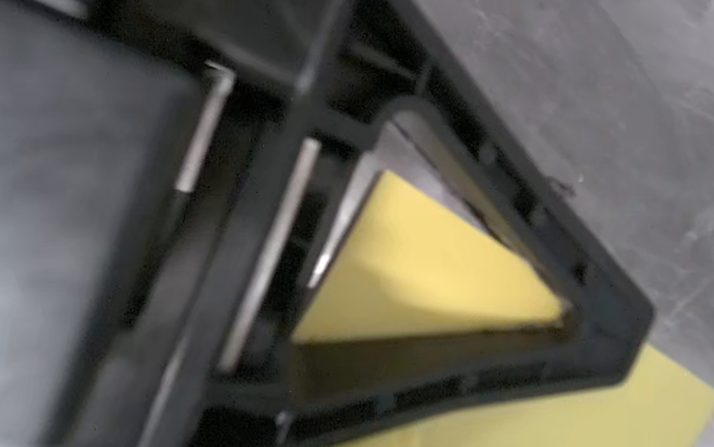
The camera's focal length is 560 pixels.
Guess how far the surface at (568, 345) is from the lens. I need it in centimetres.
9 cm
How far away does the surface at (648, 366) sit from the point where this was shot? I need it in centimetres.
11 cm
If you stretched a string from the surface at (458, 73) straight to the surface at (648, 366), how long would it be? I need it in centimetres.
7 cm
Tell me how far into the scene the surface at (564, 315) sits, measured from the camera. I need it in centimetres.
10 cm
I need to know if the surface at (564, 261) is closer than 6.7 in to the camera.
yes
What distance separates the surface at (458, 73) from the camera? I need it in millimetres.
71 mm
